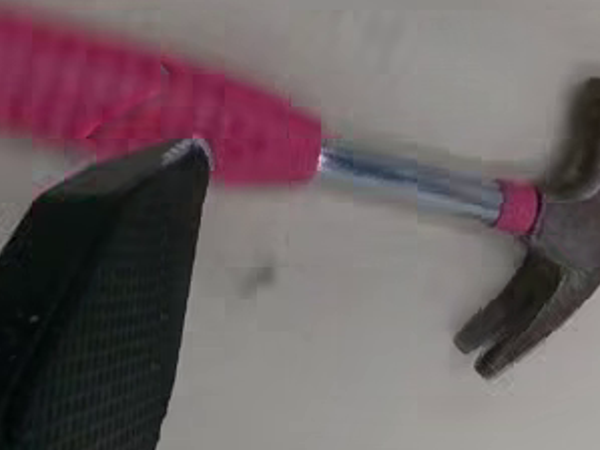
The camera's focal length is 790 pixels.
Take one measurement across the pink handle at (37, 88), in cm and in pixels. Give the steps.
Actual size ≈ 2.0 cm
Edge pixels: (26, 136), (53, 22)
Apparent size = √((53 - 26)² + (136 - 22)²) = 117 px
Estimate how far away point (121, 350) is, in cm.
7.2
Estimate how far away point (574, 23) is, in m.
0.175
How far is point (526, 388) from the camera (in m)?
0.189
